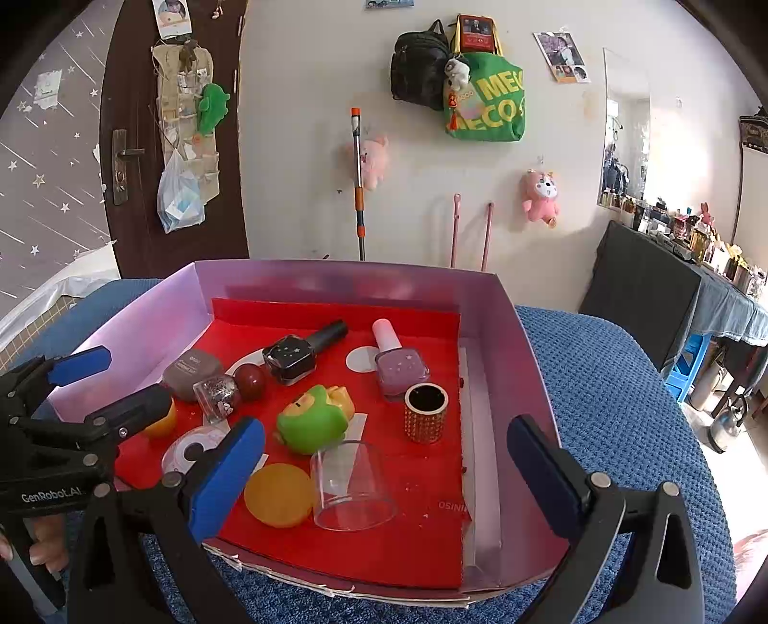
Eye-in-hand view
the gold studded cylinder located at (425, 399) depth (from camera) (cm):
17.7
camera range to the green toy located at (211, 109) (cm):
74.1
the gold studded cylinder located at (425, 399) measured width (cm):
2.3
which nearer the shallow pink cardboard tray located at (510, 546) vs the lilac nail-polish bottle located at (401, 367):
shallow pink cardboard tray
